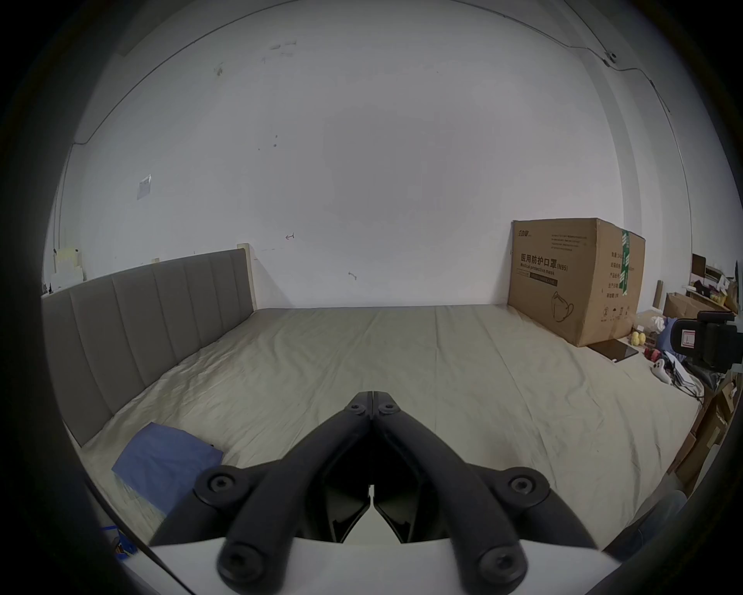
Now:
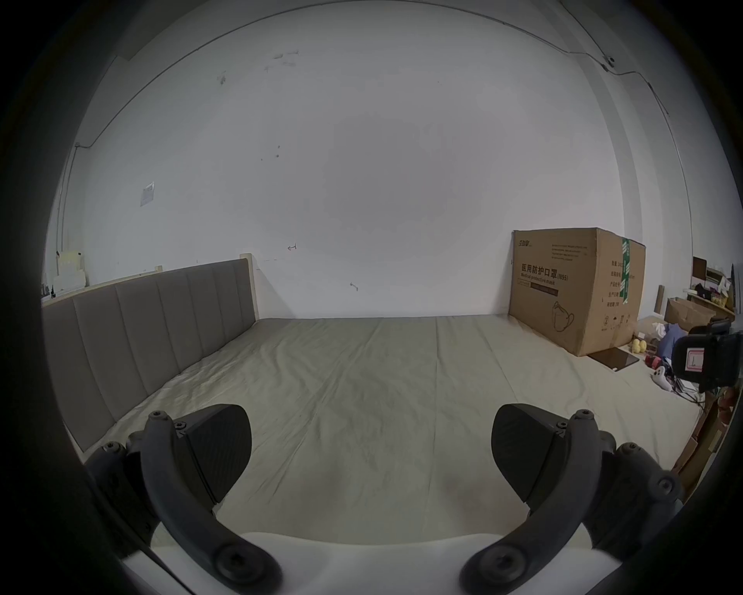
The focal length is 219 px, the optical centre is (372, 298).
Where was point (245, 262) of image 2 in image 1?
[242, 251]
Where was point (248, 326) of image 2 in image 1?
[246, 316]
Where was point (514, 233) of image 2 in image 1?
[514, 223]
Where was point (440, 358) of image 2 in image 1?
[440, 346]
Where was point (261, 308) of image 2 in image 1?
[258, 298]
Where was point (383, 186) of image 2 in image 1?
[382, 175]
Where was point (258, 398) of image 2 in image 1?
[256, 386]
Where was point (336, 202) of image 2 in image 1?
[334, 191]
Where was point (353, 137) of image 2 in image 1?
[351, 126]
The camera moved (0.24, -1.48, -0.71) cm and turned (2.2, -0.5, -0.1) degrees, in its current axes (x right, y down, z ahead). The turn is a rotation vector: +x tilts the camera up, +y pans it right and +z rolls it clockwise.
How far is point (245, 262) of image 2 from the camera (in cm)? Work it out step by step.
Match in image 1: (242, 251)
Lens distortion: too large to triangulate
Depth: about 106.6 cm
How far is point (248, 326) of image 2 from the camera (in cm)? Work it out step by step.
Match in image 1: (246, 316)
Lens distortion: too large to triangulate
Depth: about 106.3 cm
